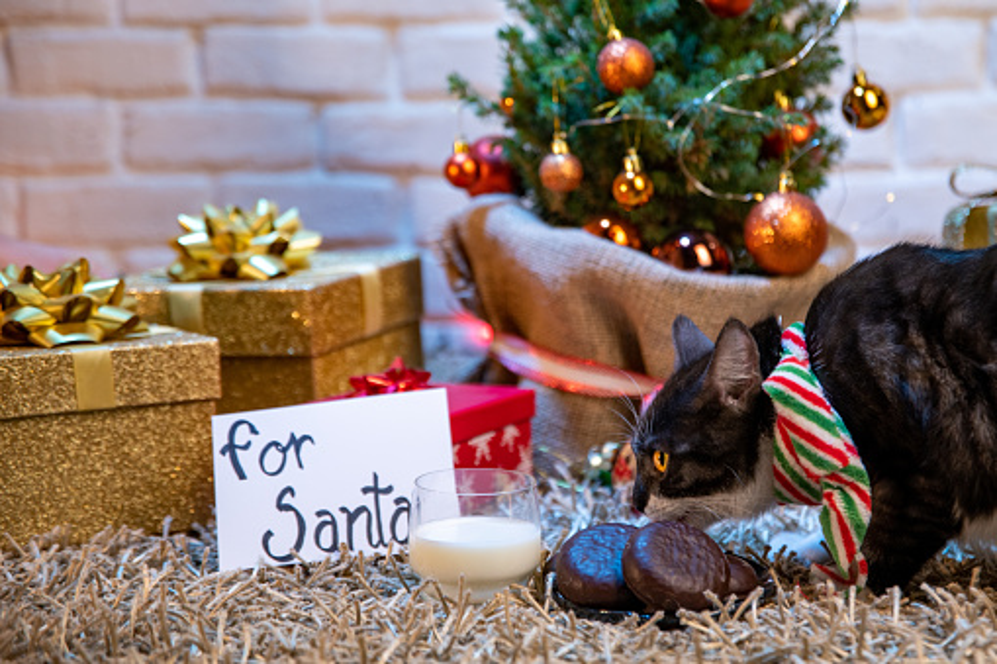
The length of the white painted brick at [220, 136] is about 18.5 cm.
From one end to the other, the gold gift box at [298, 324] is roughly 21.6 cm.
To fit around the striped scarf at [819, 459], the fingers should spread 5.3 cm.
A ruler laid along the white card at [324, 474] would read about 16.8 cm.
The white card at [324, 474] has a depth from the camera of 108.3 cm.
